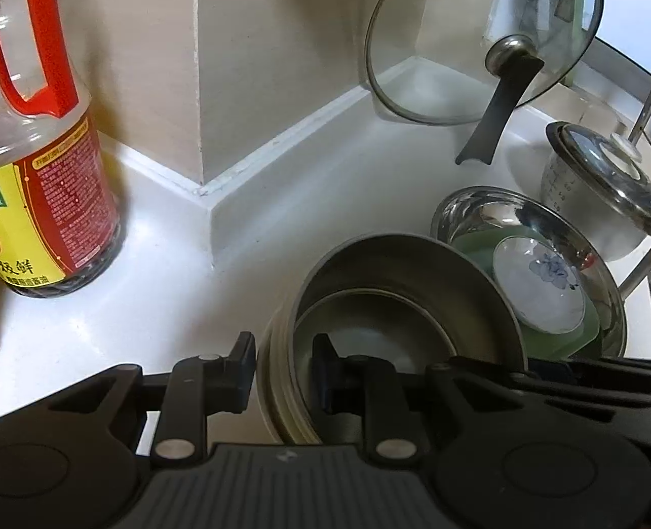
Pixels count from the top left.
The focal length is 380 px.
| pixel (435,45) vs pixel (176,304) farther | pixel (435,45) |
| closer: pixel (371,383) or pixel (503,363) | pixel (371,383) |
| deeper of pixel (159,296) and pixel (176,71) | pixel (159,296) |
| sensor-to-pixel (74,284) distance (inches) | 8.7 |
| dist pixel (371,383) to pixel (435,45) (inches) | 22.7 |
